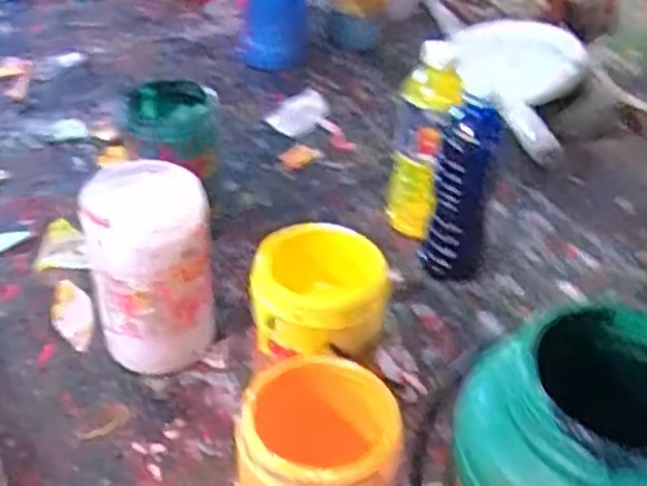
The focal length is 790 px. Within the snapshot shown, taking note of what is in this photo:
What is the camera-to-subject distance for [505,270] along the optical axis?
0.81m

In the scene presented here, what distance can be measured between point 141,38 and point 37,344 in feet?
2.04

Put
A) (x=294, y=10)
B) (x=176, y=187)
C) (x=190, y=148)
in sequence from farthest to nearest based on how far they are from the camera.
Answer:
(x=294, y=10), (x=190, y=148), (x=176, y=187)

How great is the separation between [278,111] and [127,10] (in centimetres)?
38.3

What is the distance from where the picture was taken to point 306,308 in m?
0.53

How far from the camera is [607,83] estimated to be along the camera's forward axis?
1.00 metres

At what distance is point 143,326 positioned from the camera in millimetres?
639

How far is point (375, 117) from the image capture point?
1013mm

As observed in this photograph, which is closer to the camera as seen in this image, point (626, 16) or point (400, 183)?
point (400, 183)

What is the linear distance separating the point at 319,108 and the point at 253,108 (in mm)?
88

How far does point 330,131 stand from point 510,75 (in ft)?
0.78

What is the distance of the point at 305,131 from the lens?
3.333 feet

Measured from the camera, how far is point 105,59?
1.16 meters

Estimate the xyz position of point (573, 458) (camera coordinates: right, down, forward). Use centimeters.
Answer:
(12.8, 11.0, 40.4)

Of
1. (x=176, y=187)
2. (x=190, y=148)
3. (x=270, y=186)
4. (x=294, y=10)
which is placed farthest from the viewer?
(x=294, y=10)

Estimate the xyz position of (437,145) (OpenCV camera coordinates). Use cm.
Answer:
(10.8, -9.3, 75.1)

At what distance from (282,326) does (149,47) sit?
2.489 ft

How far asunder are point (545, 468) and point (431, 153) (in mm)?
419

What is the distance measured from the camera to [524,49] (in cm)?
103.2

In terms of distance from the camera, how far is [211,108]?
792 mm

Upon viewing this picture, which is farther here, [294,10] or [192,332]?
[294,10]

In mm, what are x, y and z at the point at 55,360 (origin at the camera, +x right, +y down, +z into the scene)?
(-236, 103, 696)

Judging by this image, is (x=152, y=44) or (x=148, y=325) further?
(x=152, y=44)
